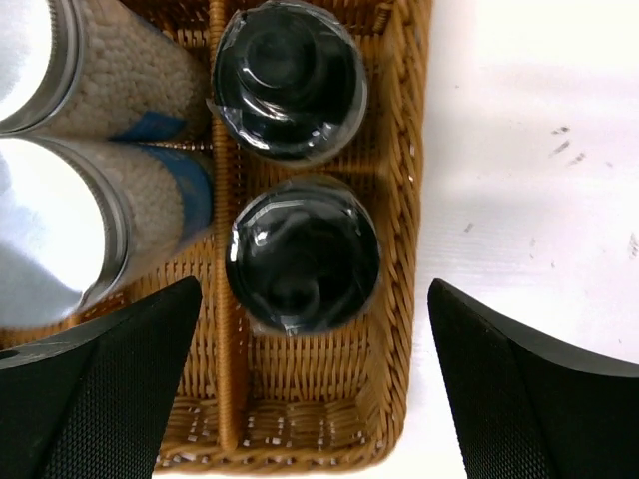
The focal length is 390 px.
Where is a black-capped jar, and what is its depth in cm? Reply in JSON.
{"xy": [292, 87], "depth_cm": 12.3}
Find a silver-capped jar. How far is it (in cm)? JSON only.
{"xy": [90, 72], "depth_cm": 12.1}
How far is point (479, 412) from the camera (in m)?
0.098
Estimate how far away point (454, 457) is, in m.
0.303
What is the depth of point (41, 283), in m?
0.113
